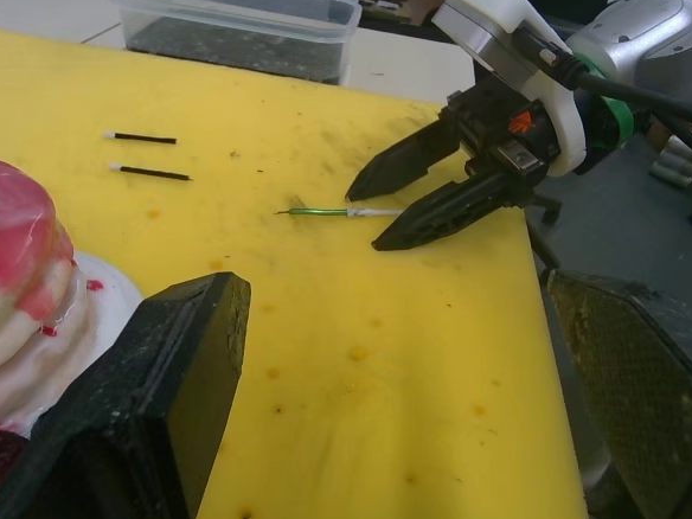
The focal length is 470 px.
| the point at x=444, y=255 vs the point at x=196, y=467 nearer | the point at x=196, y=467 |
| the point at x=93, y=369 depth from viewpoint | 66 millimetres |
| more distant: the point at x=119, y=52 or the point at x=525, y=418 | the point at x=119, y=52 |
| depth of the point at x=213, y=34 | 395 millimetres |
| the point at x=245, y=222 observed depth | 246 millimetres |
